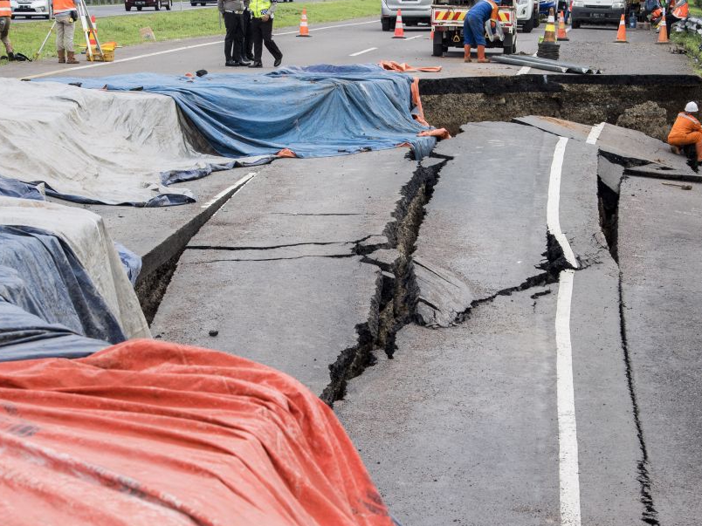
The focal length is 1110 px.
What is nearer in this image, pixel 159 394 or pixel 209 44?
pixel 159 394

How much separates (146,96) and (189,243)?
4872 mm

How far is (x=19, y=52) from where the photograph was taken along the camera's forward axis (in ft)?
86.4

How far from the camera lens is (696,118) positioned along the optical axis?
20.8 metres

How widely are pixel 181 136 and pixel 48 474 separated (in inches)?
491

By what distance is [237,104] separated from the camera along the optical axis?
1718 cm

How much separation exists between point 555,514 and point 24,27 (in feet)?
98.4

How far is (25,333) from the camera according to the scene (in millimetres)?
5780

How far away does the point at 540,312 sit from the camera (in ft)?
37.4

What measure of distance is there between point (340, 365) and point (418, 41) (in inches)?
1015

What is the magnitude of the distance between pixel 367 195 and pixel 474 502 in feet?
22.9

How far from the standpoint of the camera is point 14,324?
19.4 ft

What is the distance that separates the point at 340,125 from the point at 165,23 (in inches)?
889

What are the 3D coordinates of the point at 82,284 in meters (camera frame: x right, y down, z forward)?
(-1.87, 0.15, 7.78)

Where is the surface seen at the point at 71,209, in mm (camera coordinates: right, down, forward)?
(-2210, -419, 8849)

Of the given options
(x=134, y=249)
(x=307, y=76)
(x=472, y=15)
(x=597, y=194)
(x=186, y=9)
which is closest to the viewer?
(x=134, y=249)

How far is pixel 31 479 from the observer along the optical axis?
13.1 feet

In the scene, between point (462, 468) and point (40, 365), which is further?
point (462, 468)

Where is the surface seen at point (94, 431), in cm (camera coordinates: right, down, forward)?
(-104, 69, 453)

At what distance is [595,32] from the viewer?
3820cm

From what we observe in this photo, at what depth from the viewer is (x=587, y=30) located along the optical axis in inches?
1578

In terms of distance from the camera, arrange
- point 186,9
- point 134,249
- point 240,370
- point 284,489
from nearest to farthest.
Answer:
point 284,489, point 240,370, point 134,249, point 186,9
